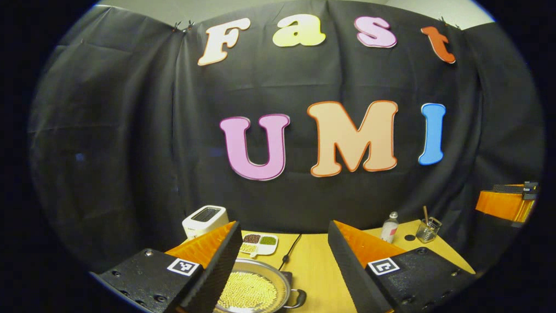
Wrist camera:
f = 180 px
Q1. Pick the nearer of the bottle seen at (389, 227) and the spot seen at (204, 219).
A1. bottle

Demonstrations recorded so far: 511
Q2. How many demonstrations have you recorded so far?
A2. 511 demonstrations

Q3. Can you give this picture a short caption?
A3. Gripper over a tabletop cooking setup

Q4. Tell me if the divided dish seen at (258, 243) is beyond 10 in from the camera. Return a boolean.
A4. true

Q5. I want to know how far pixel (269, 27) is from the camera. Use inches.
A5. 23.1

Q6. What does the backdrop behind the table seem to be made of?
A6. It seems to be made of black fabric.

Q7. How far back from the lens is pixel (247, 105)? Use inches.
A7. 25.8

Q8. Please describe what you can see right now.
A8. Between two dark gripper fingers I see a light wooden table with a pan of small yellow pieces, a divided dish, a white device, a bottle and a glass container, in front of a black backdrop with colourful letters spelling "Fast UMI".

